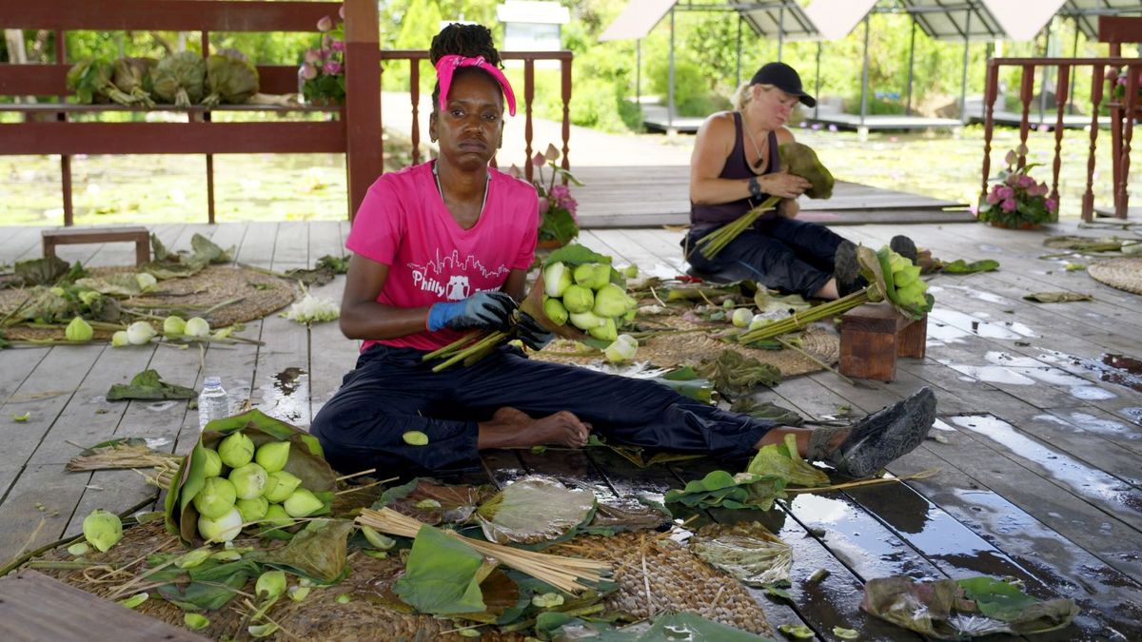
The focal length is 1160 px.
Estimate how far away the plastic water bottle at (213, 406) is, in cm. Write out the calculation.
Endpoints: (218, 377), (202, 429)
Physical span ≈ 15.2 cm
Span in the image = √((218 - 202)² + (429 - 377)²) = 54 px
Depth = focal length · physical span / span in the image = 1160 · 15.2 / 54 = 326.5 cm
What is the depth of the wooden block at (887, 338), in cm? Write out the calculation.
Endpoints: (839, 343), (926, 343)
Physical span ≈ 29.2 cm
Span in the image = 926 - 839 = 87 px
Depth = focal length · physical span / span in the image = 1160 · 29.2 / 87 = 389.3 cm
